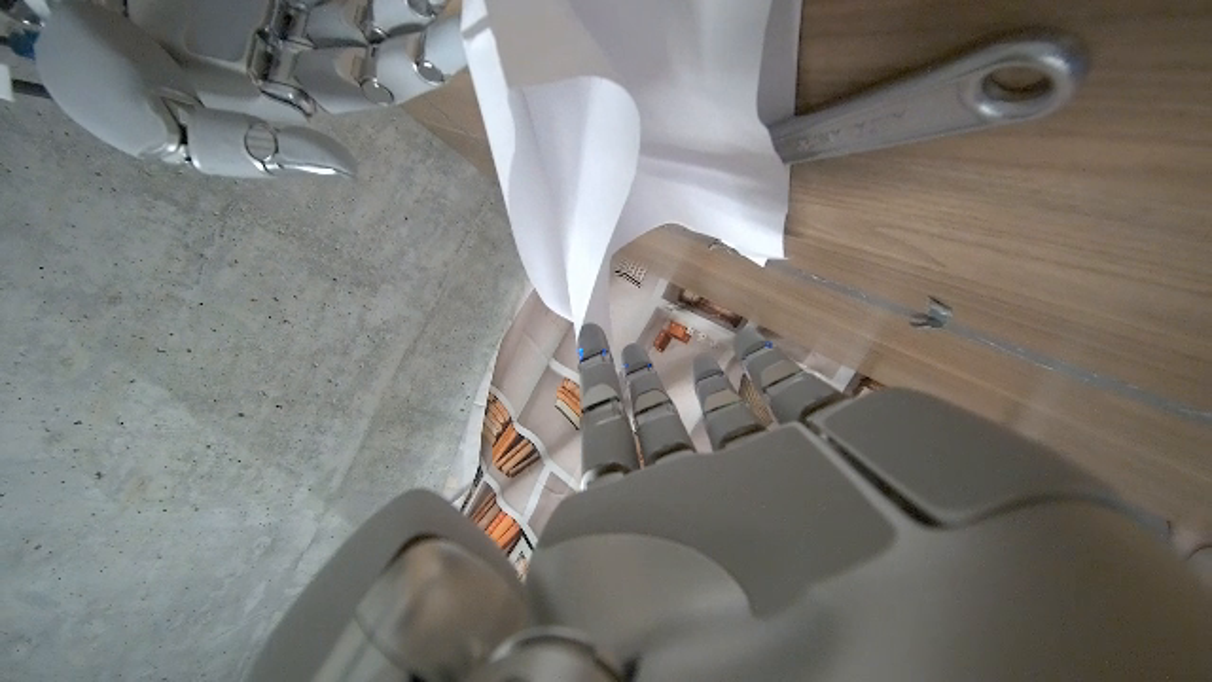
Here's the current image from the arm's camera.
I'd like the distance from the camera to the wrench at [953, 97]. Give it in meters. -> approx. 0.120 meters
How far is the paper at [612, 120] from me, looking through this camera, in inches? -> approx. 5.1 inches
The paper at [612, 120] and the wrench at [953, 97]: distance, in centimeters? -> approx. 9.7 centimeters
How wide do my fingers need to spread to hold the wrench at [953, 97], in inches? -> approx. 0.8 inches
